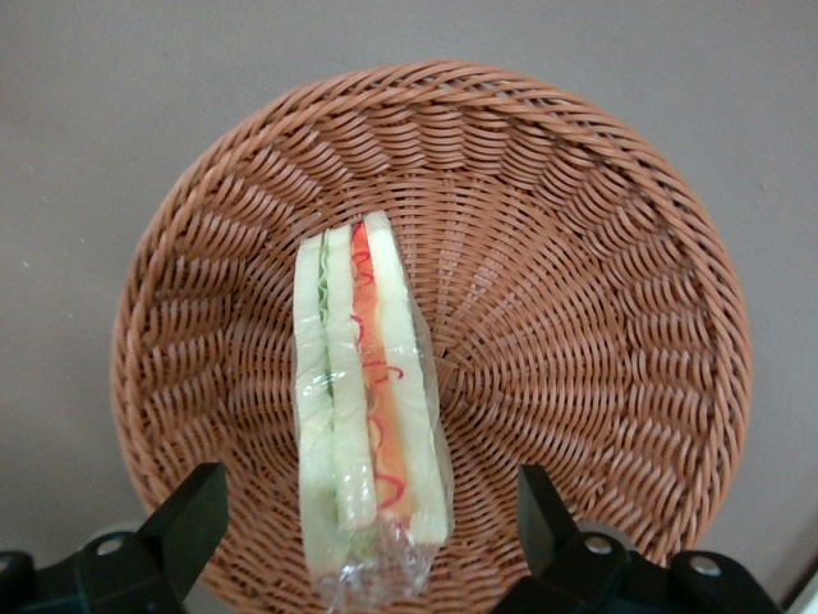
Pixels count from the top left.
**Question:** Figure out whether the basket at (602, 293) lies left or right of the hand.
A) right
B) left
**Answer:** A

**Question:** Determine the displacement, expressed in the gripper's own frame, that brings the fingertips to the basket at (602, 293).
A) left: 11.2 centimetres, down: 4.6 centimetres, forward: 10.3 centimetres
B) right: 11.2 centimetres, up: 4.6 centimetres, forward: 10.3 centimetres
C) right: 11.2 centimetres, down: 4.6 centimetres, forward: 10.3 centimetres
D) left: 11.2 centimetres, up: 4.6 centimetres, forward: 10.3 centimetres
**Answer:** B

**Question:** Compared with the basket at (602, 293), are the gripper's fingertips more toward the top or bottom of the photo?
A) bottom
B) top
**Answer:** A

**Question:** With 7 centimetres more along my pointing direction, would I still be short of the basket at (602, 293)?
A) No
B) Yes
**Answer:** B

